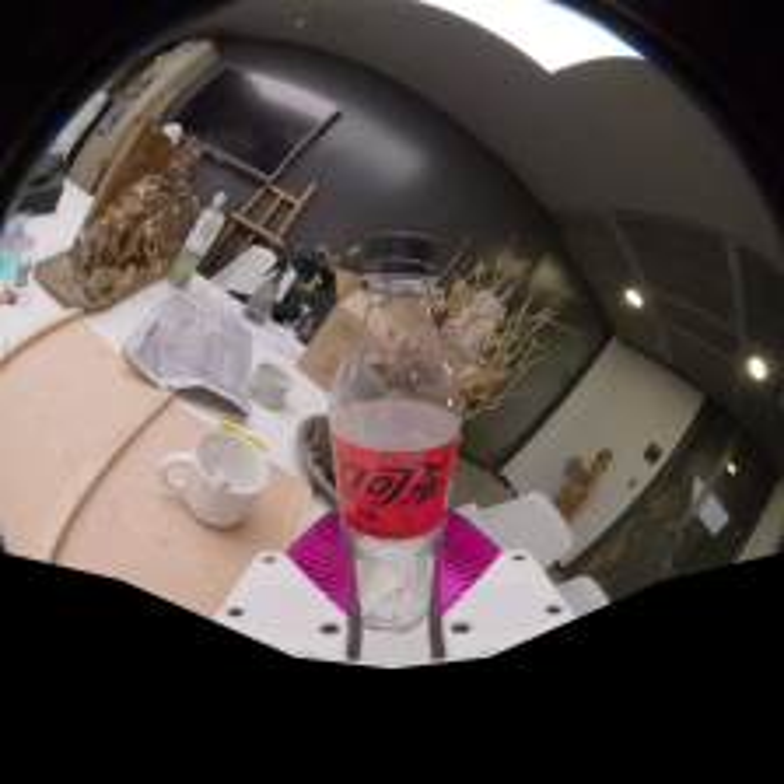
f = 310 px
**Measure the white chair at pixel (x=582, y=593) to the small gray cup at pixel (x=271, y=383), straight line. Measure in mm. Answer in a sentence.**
I get 1114 mm.

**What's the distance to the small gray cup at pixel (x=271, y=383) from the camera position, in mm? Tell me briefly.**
Somewhere near 551 mm.

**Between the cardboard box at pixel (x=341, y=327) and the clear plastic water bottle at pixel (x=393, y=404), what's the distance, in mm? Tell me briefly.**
Around 718 mm.

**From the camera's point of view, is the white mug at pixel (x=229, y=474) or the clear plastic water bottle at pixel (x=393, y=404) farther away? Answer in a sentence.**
The white mug lies farther out.

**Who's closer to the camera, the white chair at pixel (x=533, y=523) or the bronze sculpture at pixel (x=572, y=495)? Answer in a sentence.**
The closer one is the white chair.

